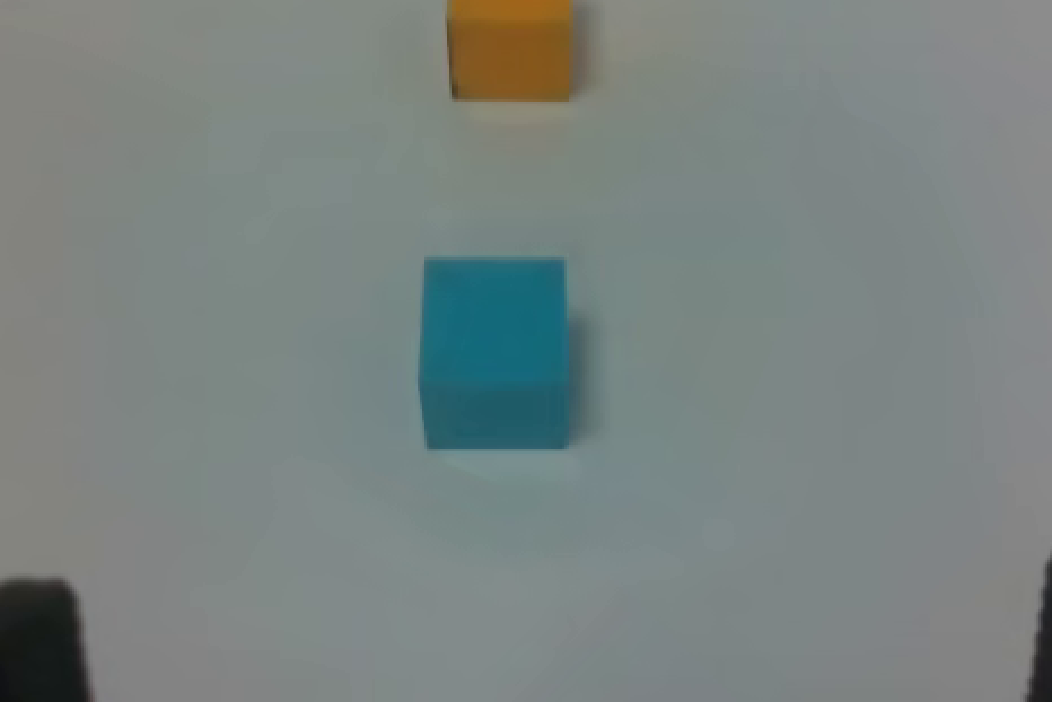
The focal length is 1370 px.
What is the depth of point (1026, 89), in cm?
49.1
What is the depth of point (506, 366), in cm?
37.4
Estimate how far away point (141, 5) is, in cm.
51.7
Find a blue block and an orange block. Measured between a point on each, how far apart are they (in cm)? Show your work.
Blue block: pixel (493, 382), depth ≈ 37.2 cm
Orange block: pixel (509, 1), depth ≈ 45.7 cm
Gap across the image ≈ 12.1 cm
Depth gap = 45.7 - 37.2 = 8.5 cm
Total distance = sqrt(gap across the image^2 + depth gap^2) = sqrt(12.1^2 + 8.5^2) = 14.8 cm
